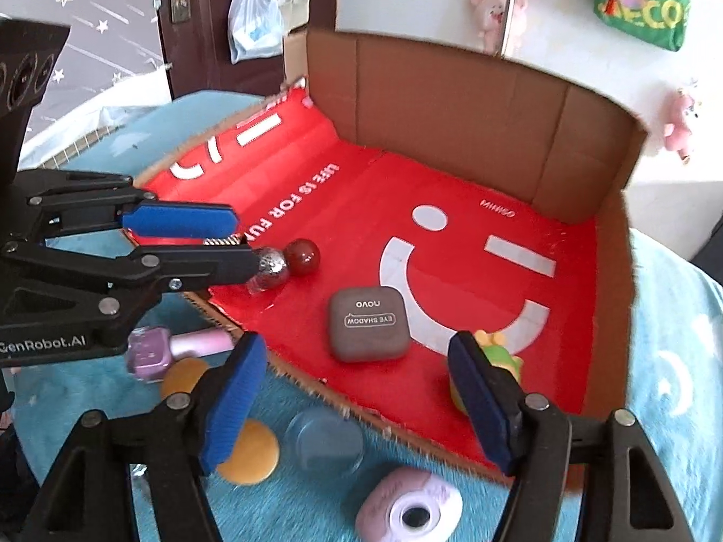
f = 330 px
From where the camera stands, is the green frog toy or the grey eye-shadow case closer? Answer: The green frog toy
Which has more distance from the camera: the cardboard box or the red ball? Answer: The cardboard box
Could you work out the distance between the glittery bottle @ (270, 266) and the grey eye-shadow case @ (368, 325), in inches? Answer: About 3.0 in
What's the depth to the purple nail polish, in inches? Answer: About 7.0 in
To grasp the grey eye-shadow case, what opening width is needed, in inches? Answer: About 1.9 in
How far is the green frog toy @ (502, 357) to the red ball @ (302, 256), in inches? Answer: About 5.5 in
